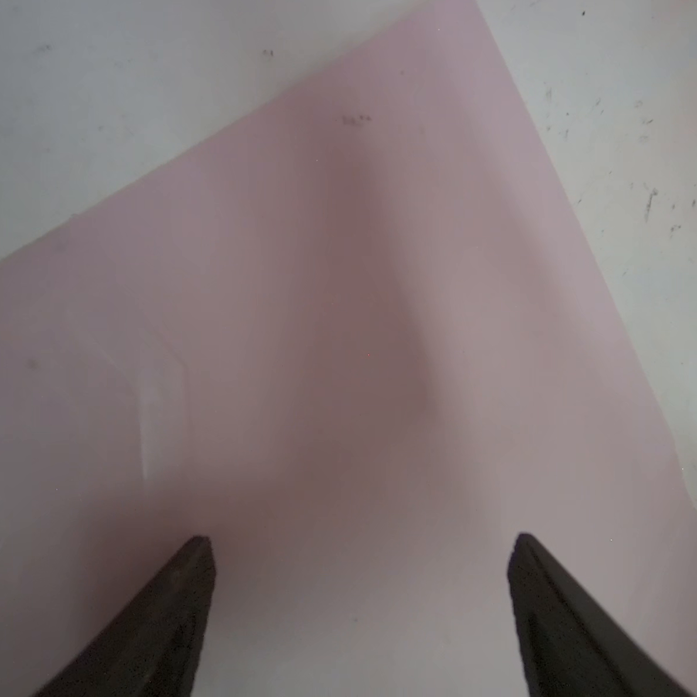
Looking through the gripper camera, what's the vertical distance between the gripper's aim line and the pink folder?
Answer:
3.2 cm up
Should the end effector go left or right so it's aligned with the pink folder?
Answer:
Left
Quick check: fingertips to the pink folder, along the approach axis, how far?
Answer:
3.9 cm
